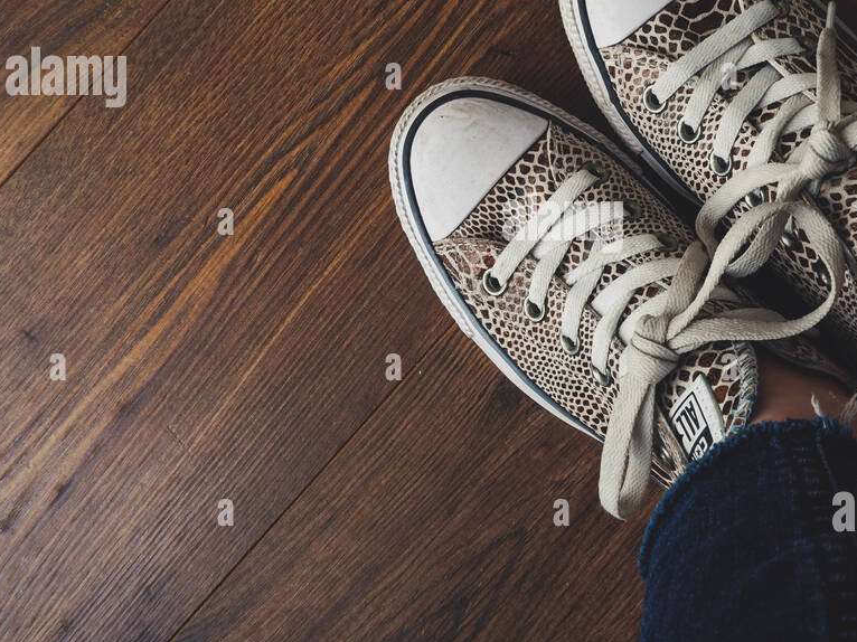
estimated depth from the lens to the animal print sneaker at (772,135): 0.386 metres
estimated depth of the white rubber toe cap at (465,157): 0.402 metres
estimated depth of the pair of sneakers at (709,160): 0.399 metres
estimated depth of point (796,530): 0.299 metres
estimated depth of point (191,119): 0.417 metres
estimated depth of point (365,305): 0.414 metres
